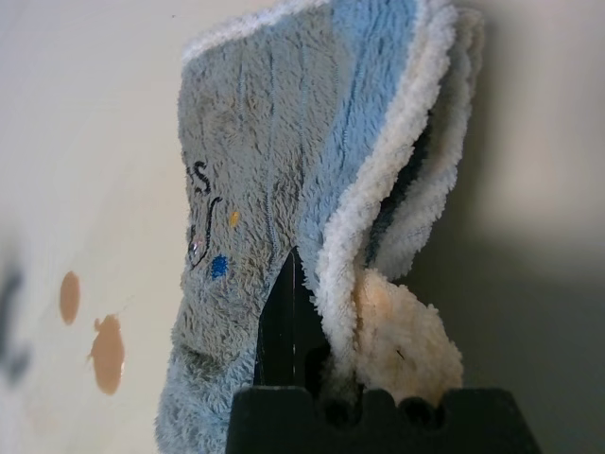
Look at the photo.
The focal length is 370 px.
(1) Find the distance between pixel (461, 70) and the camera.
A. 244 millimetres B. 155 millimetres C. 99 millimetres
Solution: C
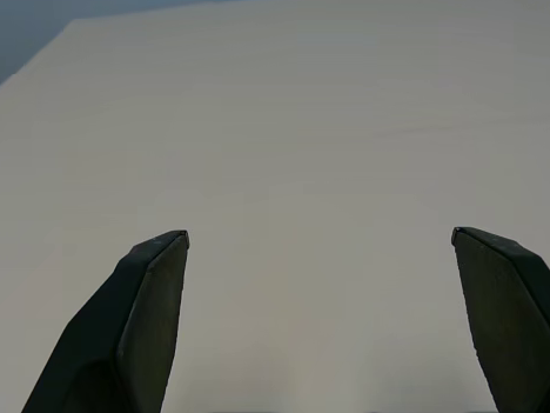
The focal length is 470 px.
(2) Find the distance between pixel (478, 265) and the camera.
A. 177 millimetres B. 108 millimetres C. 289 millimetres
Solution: B
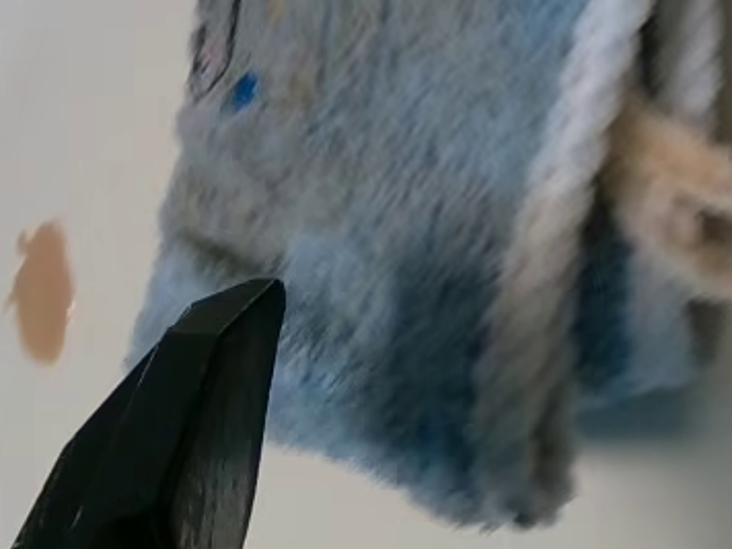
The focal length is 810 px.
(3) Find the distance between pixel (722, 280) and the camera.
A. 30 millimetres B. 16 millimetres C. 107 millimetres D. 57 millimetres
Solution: C
